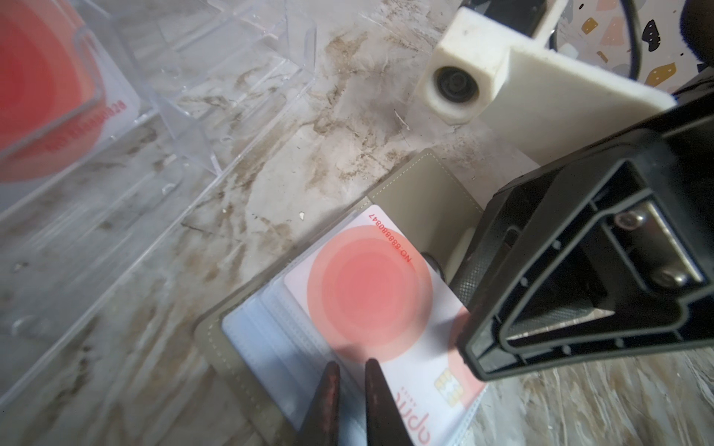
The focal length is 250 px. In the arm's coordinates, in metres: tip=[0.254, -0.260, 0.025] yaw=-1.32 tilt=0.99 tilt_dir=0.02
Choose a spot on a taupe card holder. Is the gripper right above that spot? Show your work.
Taupe card holder: at (421, 185)
Going straight down, the gripper lands at: (352, 373)
Offset right in the picture ~ 0.053 m
Offset up in the picture ~ 0.104 m
Picture right, in the arm's axes = (cos(yaw), sin(yaw)) = (cos(-1.32), sin(-1.32)) = (0.248, -0.969)
Picture up, in the arm's axes = (-sin(yaw), cos(yaw)) = (0.969, 0.248)
Move = offset right * picture right + offset up * picture up = 0.053 * (0.248, -0.969) + 0.104 * (0.969, 0.248) = (0.114, -0.026) m
Target = tip + move = (0.254, -0.260) + (0.114, -0.026) = (0.368, -0.286) m
Length of the move = sqrt(0.114**2 + (-0.026)**2) = 0.117 m
Lined up (within 0.02 m)? 0.117 >= 0.02, so no
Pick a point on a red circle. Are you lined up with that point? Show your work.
Red circle: at (371, 294)
Going straight down, the gripper lands at: (352, 373)
Offset right in the picture ~ 0.006 m
Offset up in the picture ~ 0.028 m
Picture right, in the arm's axes = (cos(yaw), sin(yaw)) = (cos(-1.32), sin(-1.32)) = (0.248, -0.969)
Picture up, in the arm's axes = (-sin(yaw), cos(yaw)) = (0.969, 0.248)
Move = offset right * picture right + offset up * picture up = 0.006 * (0.248, -0.969) + 0.028 * (0.969, 0.248) = (0.029, 0.001) m
Target = tip + move = (0.254, -0.260) + (0.029, 0.001) = (0.283, -0.259) m
Length of the move = sqrt(0.029**2 + 0.001**2) = 0.029 m
Lined up (within 0.02 m)? 0.029 >= 0.02, so no
